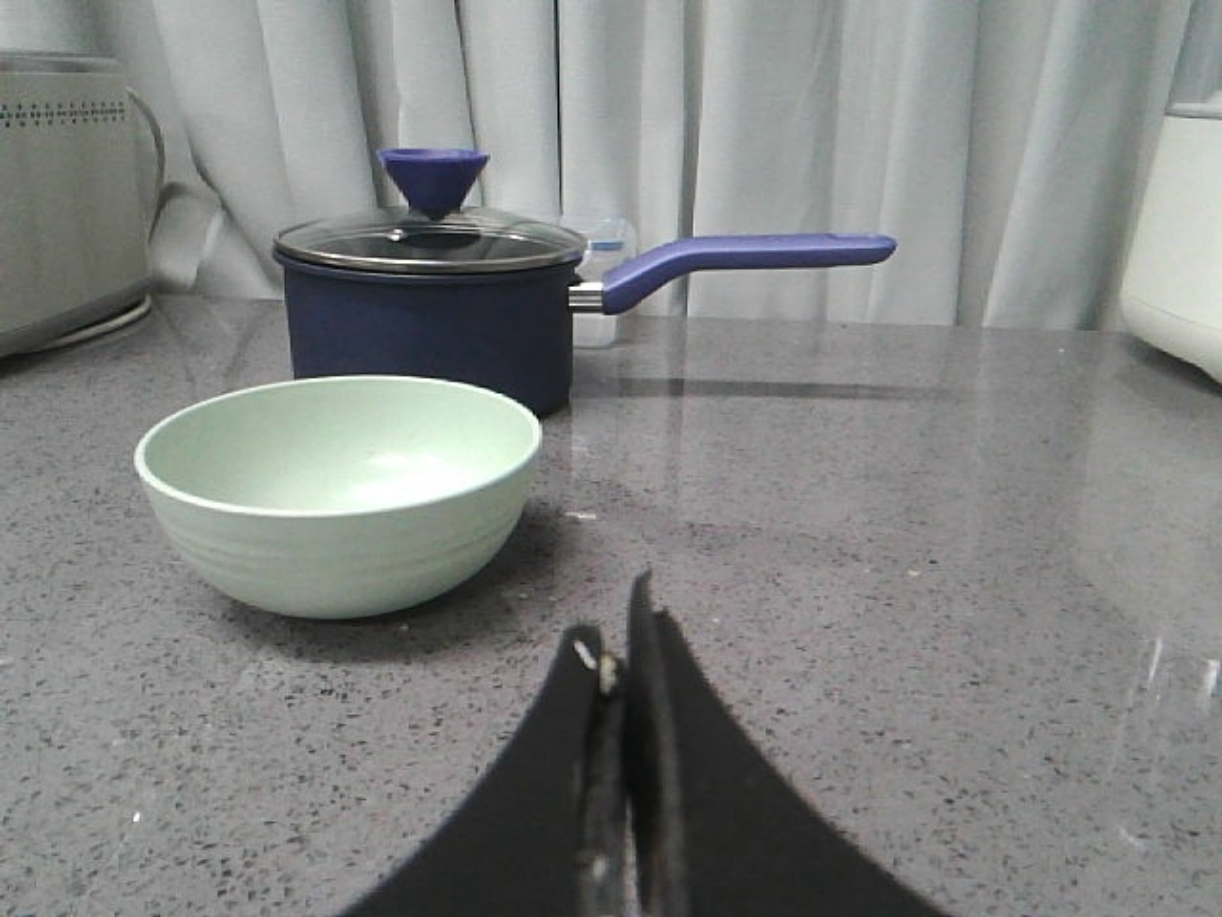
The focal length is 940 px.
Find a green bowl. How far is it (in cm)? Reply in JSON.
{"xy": [338, 493], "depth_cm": 38.7}
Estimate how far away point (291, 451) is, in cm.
38.0
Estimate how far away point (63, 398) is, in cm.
53.3
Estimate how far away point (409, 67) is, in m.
0.713
